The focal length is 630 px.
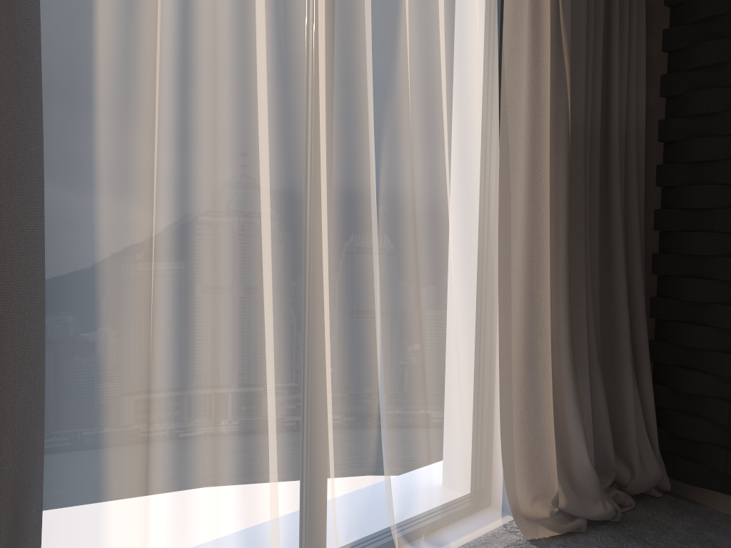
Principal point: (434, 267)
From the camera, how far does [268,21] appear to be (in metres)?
1.65

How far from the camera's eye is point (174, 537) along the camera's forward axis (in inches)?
60.6

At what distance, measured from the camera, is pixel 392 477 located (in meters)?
2.06

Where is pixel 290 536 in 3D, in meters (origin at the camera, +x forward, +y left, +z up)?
(1.78, 0.41, -0.76)

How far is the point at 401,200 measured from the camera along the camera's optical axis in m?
1.93

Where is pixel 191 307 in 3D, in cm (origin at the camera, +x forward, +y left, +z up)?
(148, 57, -9)

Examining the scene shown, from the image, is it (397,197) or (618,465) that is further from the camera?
(618,465)

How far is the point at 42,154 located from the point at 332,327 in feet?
2.90

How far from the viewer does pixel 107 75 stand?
1.34 m

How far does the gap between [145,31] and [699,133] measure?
7.28 feet

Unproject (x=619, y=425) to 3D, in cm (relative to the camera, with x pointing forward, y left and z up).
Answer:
(268, -79, -67)

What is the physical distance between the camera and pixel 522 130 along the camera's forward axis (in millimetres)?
2329

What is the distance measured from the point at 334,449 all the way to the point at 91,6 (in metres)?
1.31

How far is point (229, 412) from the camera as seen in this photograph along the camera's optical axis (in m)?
1.60

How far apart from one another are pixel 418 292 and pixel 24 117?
1.17 metres

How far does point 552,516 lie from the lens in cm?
251

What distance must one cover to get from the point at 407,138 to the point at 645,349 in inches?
61.2

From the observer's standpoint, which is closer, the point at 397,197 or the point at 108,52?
the point at 108,52

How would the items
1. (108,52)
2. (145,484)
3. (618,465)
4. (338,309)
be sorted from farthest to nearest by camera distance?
(618,465) > (338,309) > (145,484) > (108,52)

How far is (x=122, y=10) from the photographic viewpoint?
135 centimetres

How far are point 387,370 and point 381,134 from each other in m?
0.74

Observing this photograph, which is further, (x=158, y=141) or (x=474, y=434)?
(x=474, y=434)

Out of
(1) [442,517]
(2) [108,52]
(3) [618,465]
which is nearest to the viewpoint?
(2) [108,52]
